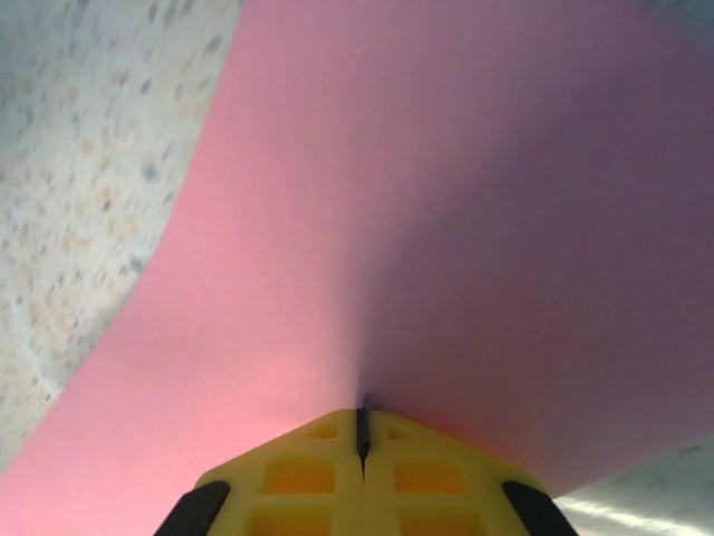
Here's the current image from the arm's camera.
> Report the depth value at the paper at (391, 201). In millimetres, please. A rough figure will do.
It's about 73 mm away.
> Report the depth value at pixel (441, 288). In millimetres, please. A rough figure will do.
It's about 75 mm away.
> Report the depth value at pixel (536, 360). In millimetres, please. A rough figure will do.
It's about 72 mm away.
